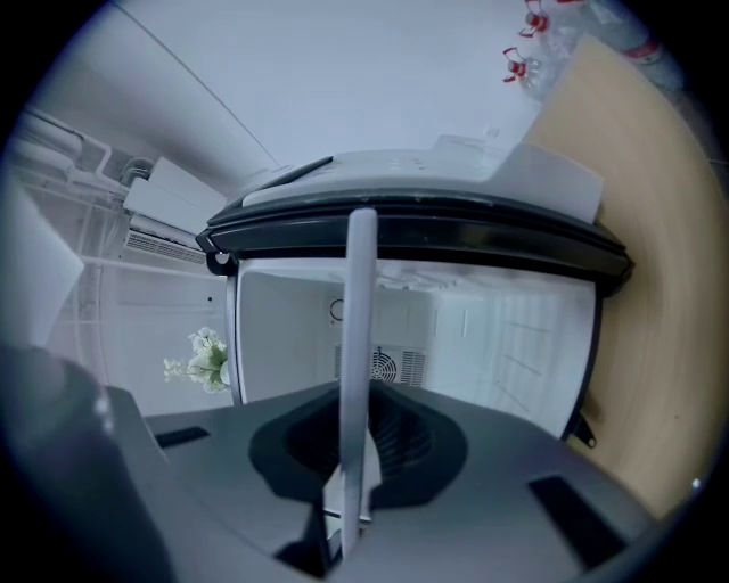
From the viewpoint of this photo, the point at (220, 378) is 36.9 cm away.
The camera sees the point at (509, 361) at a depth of 25.4 cm.
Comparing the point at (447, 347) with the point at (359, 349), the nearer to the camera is the point at (359, 349).
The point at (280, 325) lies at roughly 24.2 cm from the camera.
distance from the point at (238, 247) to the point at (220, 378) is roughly 46.4 cm
